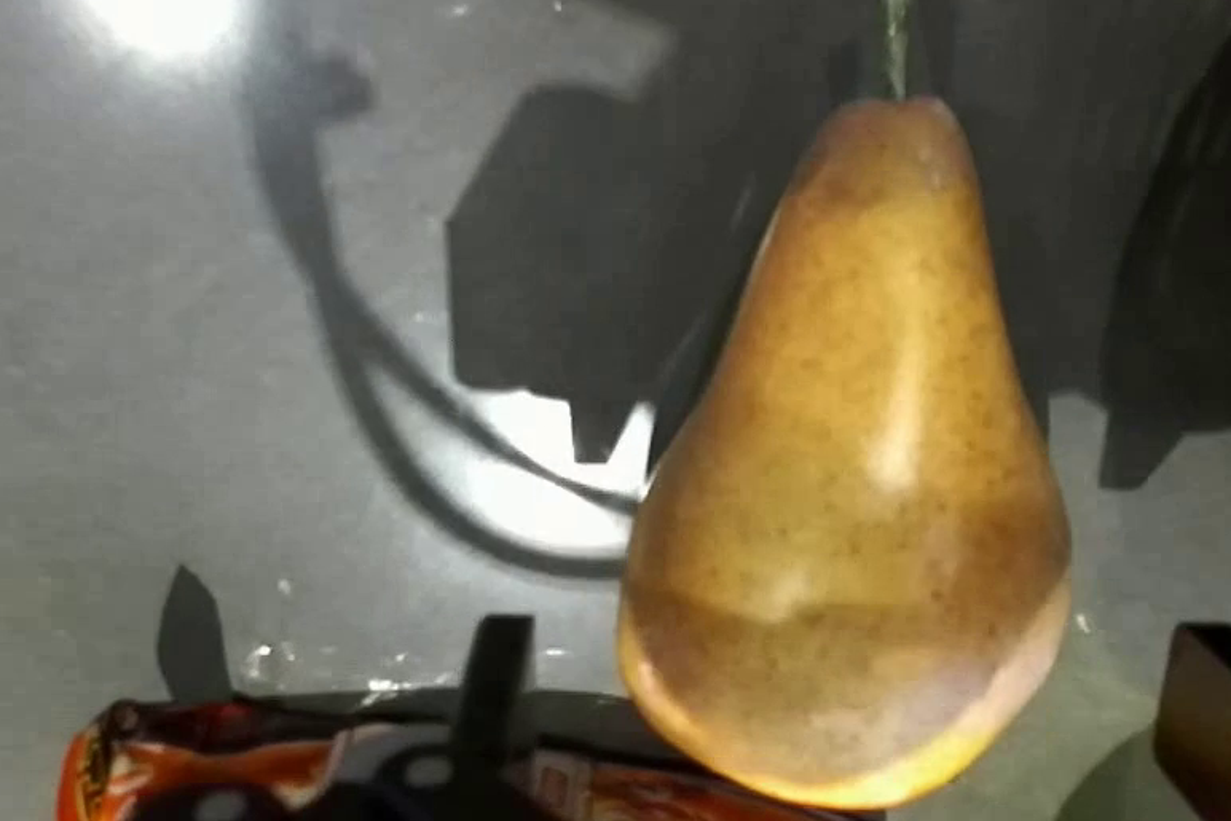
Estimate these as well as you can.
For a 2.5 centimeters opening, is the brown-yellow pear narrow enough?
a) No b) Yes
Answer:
a
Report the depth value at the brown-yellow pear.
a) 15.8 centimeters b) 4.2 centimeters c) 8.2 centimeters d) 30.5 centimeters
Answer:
a
